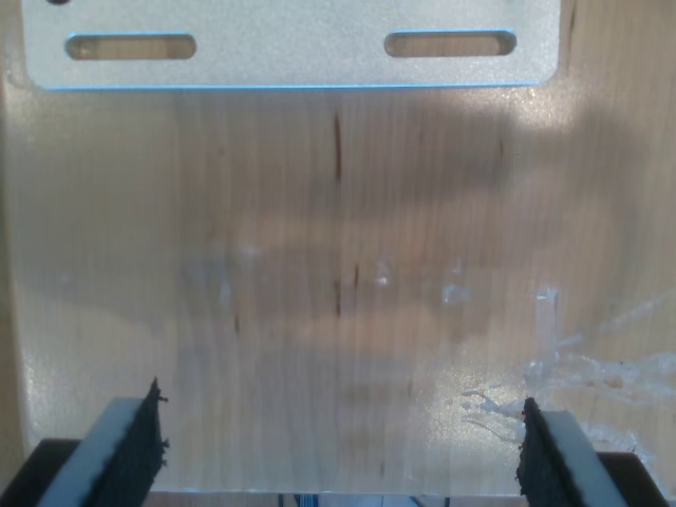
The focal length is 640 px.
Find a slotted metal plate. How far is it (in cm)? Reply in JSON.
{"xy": [290, 48], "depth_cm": 16.1}
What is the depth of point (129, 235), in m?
0.173
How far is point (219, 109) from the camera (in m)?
0.165
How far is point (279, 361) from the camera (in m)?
0.180
